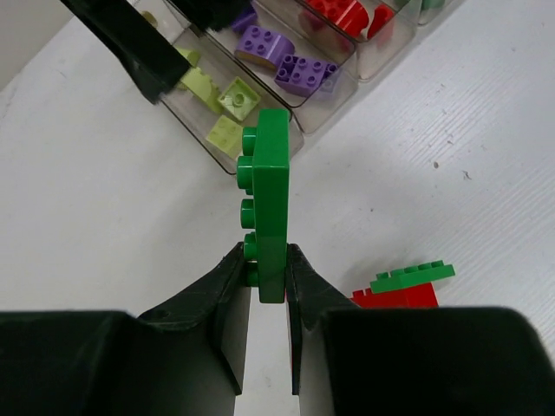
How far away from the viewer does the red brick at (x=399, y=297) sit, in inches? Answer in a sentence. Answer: It's 9.7 inches away.
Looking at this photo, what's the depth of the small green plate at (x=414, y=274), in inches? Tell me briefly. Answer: Looks like 9.9 inches.
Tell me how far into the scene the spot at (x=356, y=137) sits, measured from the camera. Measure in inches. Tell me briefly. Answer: 13.1 inches or so.
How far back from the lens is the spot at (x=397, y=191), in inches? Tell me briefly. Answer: 12.4 inches, roughly.
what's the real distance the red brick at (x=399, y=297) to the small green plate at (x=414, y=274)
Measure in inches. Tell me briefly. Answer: Somewhere around 0.8 inches.
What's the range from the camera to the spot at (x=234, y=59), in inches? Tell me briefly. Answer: About 12.5 inches from the camera.
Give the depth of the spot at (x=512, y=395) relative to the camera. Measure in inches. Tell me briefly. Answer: 1.1 inches or so.
